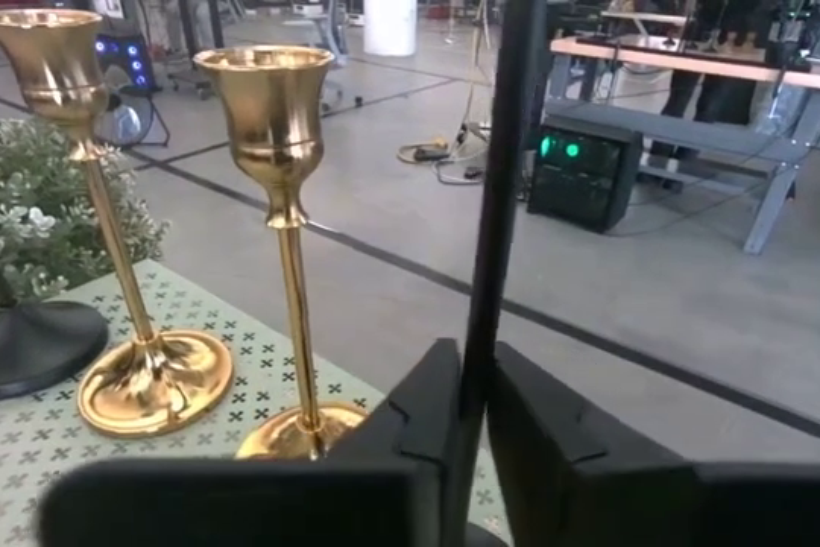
Question: How far ahead, along the approach direction, is the black holder near <41, 339> from the gripper fingers? Tell me briefly.
Answer: Still 11.3 centimetres.

Question: does the tool need to go right to center on the black holder near <41, 339>
(Y/N)
Answer: N

